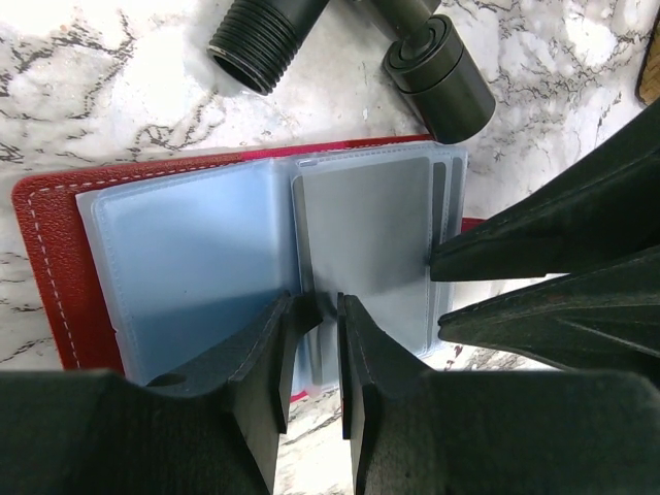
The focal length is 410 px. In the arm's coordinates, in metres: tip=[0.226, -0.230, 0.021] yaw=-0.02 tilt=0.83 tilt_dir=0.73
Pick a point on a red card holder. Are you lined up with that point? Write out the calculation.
Red card holder: at (44, 198)
Spot straight below the gripper: (315, 303)
Gap right in the picture ≈ -0.074 m
Gap up in the picture ≈ 0.049 m
Picture right, in the arm's axes = (cos(yaw), sin(yaw)) = (cos(-0.02), sin(-0.02)) = (1.000, -0.020)
Picture up, in the arm's axes = (-sin(yaw), cos(yaw)) = (0.020, 1.000)
Move = gap right × picture right + gap up × picture up = -0.074 × (1.000, -0.020) + 0.049 × (0.020, 1.000) = (-0.073, 0.050) m
Target = tip + move = (0.226, -0.230) + (-0.073, 0.050) = (0.153, -0.180) m
Length of the move = √((-0.073)² + 0.050²) = 0.088 m
Lined up (within 0.02 m)? 0.088 ≥ 0.02, so no
